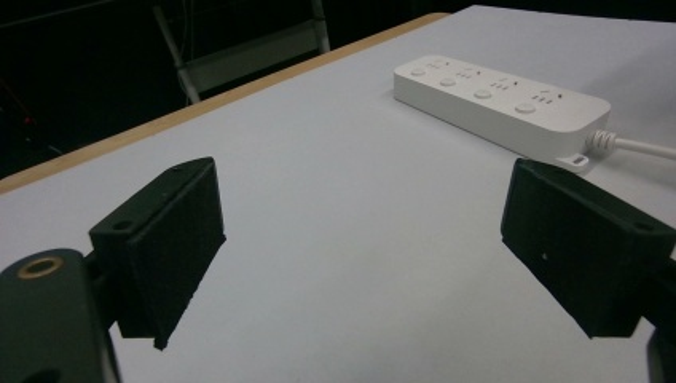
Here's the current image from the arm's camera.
Check the length of the white power strip. (Unit: inches) Roughly is fine.
about 8 inches
how far away is the white power strip from the camera in this shot
(Unit: inches) Roughly is fine.
about 11 inches
